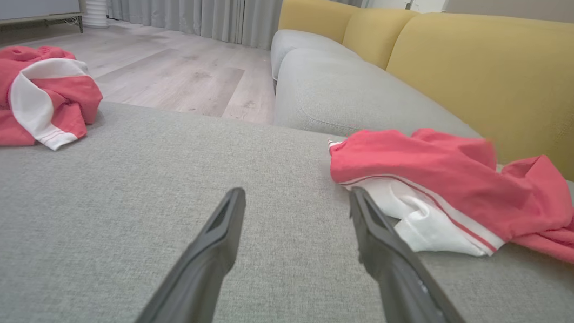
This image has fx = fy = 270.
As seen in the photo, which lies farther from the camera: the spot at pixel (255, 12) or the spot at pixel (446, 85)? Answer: the spot at pixel (255, 12)
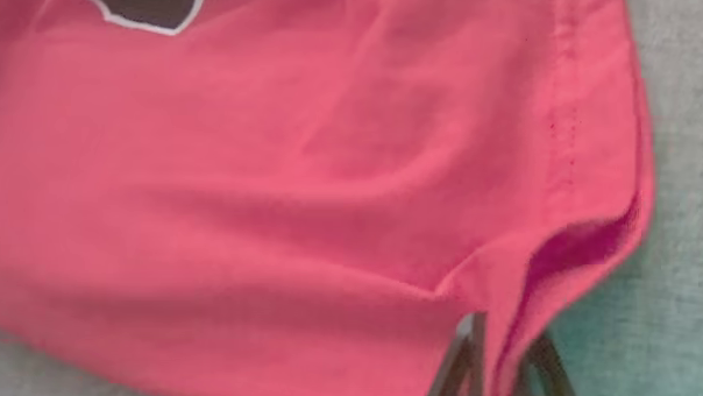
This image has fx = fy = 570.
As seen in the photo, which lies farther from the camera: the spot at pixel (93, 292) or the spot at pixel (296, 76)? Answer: the spot at pixel (296, 76)
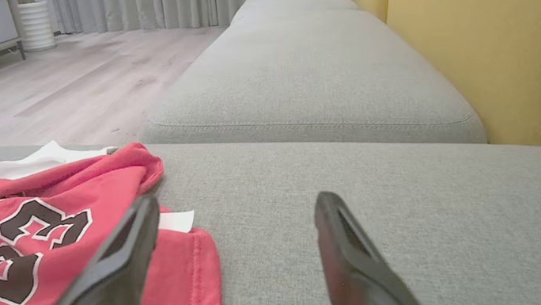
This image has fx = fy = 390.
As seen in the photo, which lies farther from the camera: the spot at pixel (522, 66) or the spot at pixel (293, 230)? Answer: the spot at pixel (522, 66)
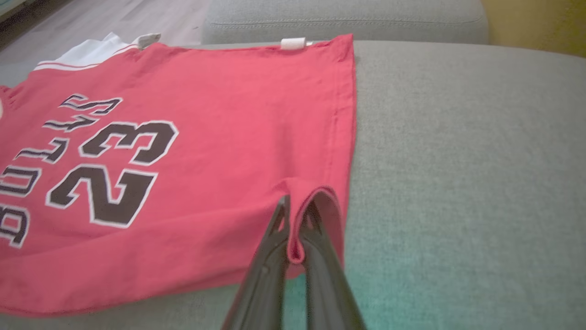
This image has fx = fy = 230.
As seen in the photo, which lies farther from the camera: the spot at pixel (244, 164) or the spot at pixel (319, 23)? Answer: the spot at pixel (319, 23)
